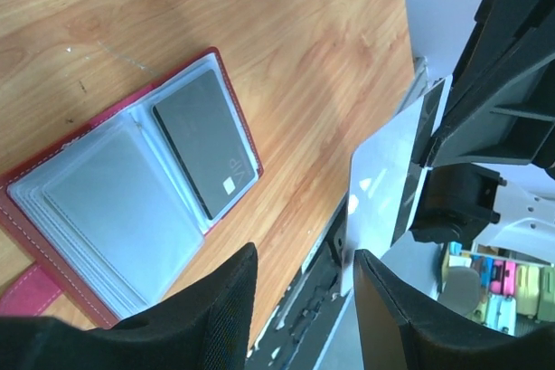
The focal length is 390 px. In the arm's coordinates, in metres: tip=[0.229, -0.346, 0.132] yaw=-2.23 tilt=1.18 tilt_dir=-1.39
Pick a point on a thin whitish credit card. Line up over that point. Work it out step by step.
Thin whitish credit card: at (379, 193)
Where the gripper would land: (130, 220)
Error right in the picture ≈ 0.008 m
Error up in the picture ≈ 0.023 m
Picture right, in the arm's axes = (cos(yaw), sin(yaw)) = (cos(-2.23), sin(-2.23)) = (-0.612, -0.790)
Picture up, in the arm's axes = (-sin(yaw), cos(yaw)) = (0.790, -0.612)
Move = error right × picture right + error up × picture up = 0.008 × (-0.612, -0.790) + 0.023 × (0.790, -0.612) = (0.013, -0.020) m
Goal = tip + move = (0.229, -0.346) + (0.013, -0.020) = (0.242, -0.366) m
Length of the move = √(0.013² + (-0.020)²) = 0.024 m
Lined up to begin with (within 0.02 m)? 0.024 ≥ 0.02, so no
